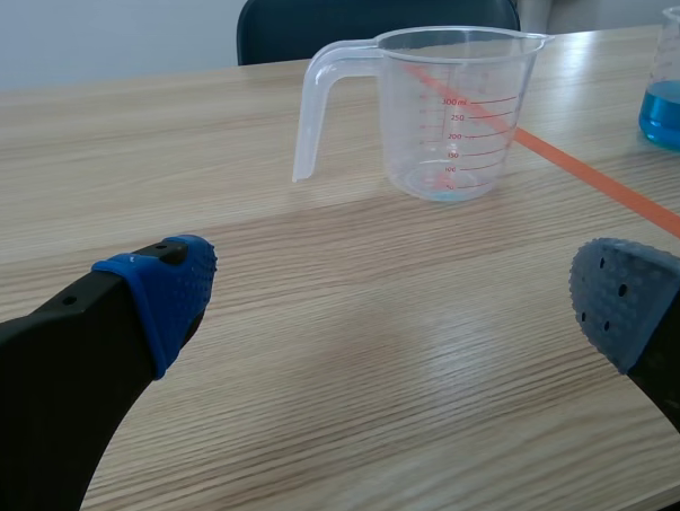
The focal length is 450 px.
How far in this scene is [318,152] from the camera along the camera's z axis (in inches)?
13.56

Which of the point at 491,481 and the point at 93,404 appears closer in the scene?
the point at 93,404

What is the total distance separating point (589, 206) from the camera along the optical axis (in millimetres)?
264

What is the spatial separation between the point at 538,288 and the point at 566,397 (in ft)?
0.204

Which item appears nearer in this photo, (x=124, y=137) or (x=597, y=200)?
(x=597, y=200)

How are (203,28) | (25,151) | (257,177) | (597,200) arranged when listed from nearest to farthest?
(597,200) < (257,177) < (25,151) < (203,28)

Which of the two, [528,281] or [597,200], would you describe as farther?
[597,200]

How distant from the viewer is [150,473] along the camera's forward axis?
14.1cm

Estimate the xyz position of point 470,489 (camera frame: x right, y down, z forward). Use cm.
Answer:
(4.0, 7.1, 13.2)

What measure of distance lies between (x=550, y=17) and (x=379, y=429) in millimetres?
2481

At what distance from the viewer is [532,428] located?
0.148 meters

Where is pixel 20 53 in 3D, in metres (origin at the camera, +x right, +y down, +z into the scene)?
(-0.581, -0.368, 0.821)

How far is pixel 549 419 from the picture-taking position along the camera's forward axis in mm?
151

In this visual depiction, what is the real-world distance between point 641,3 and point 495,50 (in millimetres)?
2325

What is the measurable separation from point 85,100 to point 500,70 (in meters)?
0.448

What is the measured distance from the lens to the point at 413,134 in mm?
243

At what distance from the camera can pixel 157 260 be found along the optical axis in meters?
0.089

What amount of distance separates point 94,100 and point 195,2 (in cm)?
62.6

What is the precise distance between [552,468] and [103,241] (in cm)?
24.6

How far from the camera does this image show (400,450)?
14.4cm

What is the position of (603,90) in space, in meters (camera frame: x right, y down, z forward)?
(0.273, -0.170, 0.450)

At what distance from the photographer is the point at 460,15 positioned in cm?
67.1

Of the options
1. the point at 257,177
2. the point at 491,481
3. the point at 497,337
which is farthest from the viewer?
the point at 257,177
